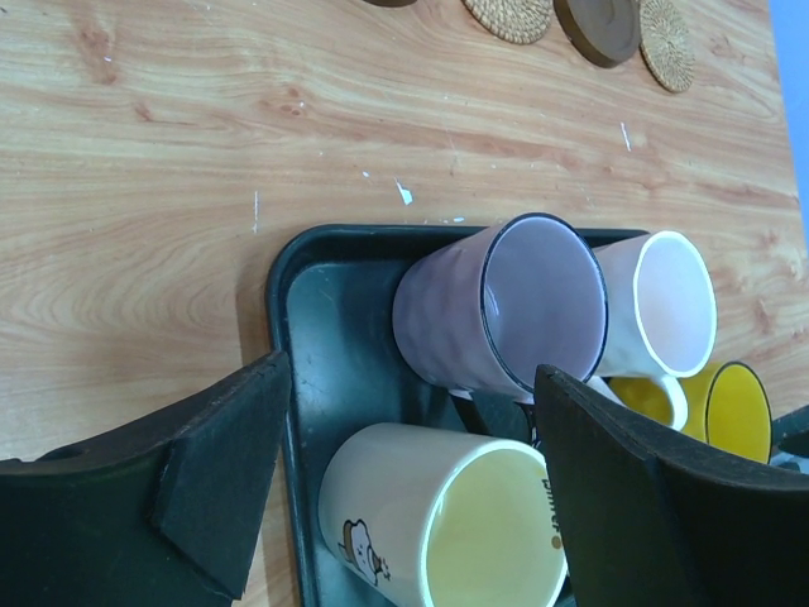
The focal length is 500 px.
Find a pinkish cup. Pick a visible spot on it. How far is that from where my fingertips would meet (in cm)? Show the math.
Where the fingertips would meet: at (409, 369), depth ~ 14.9 cm
Pinkish cup: at (510, 300), depth ~ 30.8 cm
Ahead = object depth - fingertip depth = 30.8 - 14.9 = 15.9 cm
Right of the fingertips ~ 6.2 cm
Down from the fingertips ~ -2.3 cm
Distance = sqrt(ahead**2 + right**2 + down**2) = sqrt(15.9**2 + 6.2**2 + (-2.3)**2) = 17.2 cm
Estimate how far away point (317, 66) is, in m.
0.279
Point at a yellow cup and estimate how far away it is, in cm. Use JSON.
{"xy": [728, 405], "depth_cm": 35.1}
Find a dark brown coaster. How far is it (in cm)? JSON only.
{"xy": [602, 28], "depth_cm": 42.0}
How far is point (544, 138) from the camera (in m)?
0.378
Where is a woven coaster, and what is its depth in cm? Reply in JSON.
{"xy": [666, 49], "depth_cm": 48.4}
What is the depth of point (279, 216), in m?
0.259
